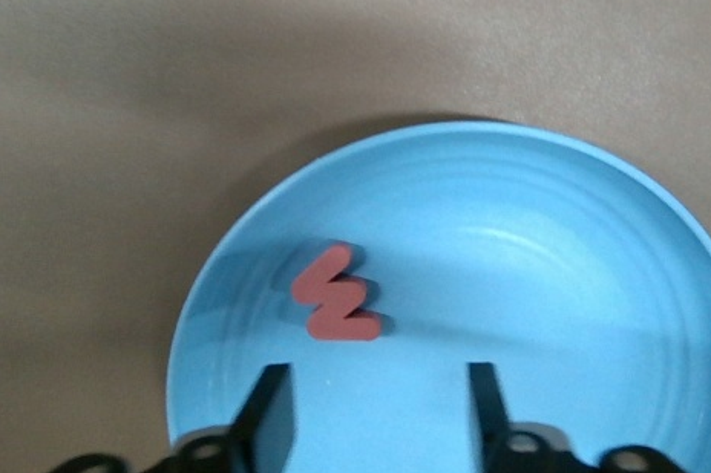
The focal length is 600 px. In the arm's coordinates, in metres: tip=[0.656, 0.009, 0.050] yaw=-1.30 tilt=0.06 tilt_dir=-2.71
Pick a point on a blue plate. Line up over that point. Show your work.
Blue plate: at (515, 247)
Spot straight below the gripper: (385, 322)
Error right in the image ~ 0.046 m
Error up in the image ~ 0.025 m
Image right, in the arm's axes = (cos(yaw), sin(yaw)) = (cos(-1.30), sin(-1.30)) = (0.267, -0.964)
Image up, in the arm's axes = (-sin(yaw), cos(yaw)) = (0.964, 0.267)
Move = error right * image right + error up * image up = 0.046 * (0.267, -0.964) + 0.025 * (0.964, 0.267) = (0.036, -0.038) m
Goal = tip + move = (0.656, 0.009) + (0.036, -0.038) = (0.692, -0.029) m
Distance to move = sqrt(0.036**2 + (-0.038)**2) = 0.052 m
Lined up to begin with (within 0.02 m)? 0.052 >= 0.02, so no
